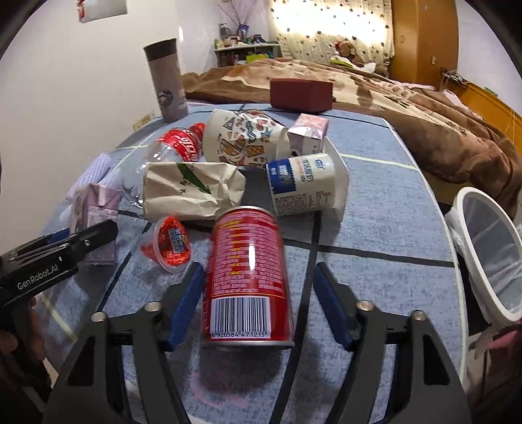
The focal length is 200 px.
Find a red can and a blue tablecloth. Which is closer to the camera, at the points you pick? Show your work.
Red can: at (248, 277), depth ≈ 9.7 cm
Blue tablecloth: at (384, 235), depth ≈ 15.8 cm
Comparison: 9.7 < 15.8
Closer: red can
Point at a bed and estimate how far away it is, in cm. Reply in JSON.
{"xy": [408, 107], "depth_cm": 59.6}
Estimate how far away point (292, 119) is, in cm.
33.6
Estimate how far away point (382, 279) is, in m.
0.132
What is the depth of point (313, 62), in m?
1.843
